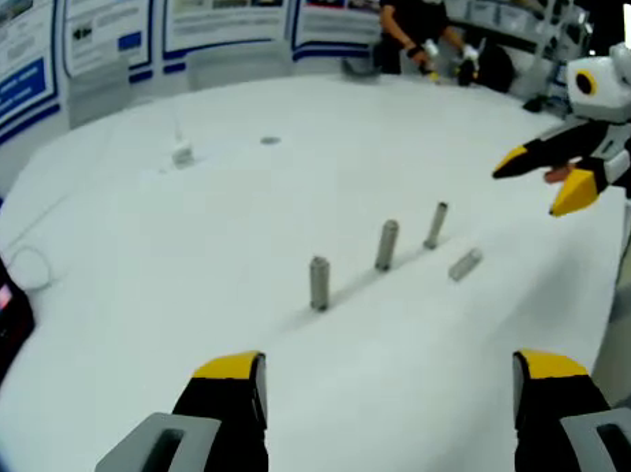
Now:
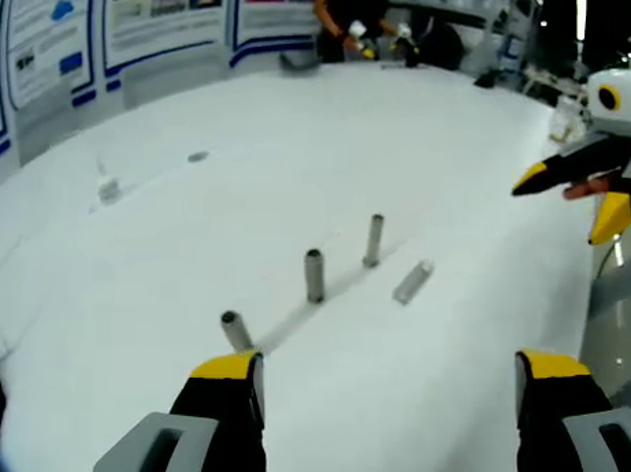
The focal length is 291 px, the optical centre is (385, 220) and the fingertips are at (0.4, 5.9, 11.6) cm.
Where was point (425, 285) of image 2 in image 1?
[474, 270]
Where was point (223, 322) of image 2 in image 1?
[311, 269]
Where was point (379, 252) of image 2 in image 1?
[438, 237]
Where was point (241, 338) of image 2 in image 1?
[321, 289]
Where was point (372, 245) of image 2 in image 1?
[434, 229]
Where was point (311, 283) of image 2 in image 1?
[381, 251]
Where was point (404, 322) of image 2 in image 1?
[456, 295]
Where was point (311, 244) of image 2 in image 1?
[387, 216]
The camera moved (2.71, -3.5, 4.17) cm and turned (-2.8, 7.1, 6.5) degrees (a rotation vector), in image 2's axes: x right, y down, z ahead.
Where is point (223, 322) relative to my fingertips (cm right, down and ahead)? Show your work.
Same point in image 1: (311, 269)
Lens distortion: too large to triangulate
Depth by eye ≈ 15.2 cm
Right of the camera ≈ -10.0 cm
Down from the camera ≈ 6.3 cm
From the fingertips = (right, down, depth) - fingertips = (-10.0, 6.3, 15.2) - (0.4, 5.9, 11.6) = (-10.4, 0.4, 3.6) cm
Between the fingers? no
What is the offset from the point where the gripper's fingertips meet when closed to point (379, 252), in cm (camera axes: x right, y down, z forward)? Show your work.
Same point in image 1: (438, 237)
Lens distortion: small
With the camera's turn undone = (438, 237) rotated by (2.8, -7.1, -6.5) degrees = (402, 219)
Shift in y = 219 - 252 = -33 px
Pixels from centre = 219 - 220 = -1 px
Depth = (focal length × move down - pixels from centre × move ahead) / shift = (291 × (-3.5) - (-1) × 4.17) / (-33) = (-1018.5 - (-4.17)) / (-33) = -1014.33 / (-33) = 30.7 cm
Right of the camera = (x - centre x) × depth / focal length = (379 - 385) × 30.7 / 291 = -0.6 cm
Down from the camera = (y - centre y) × depth / focal length = (252 - 220) × 30.7 / 291 = 3.4 cm
From the fingertips = (right, down, depth) - fingertips = (-0.6, 3.4, 30.7) - (0.4, 5.9, 11.6) = (-1.0, -2.5, 19.1) cm
Between the fingers? no
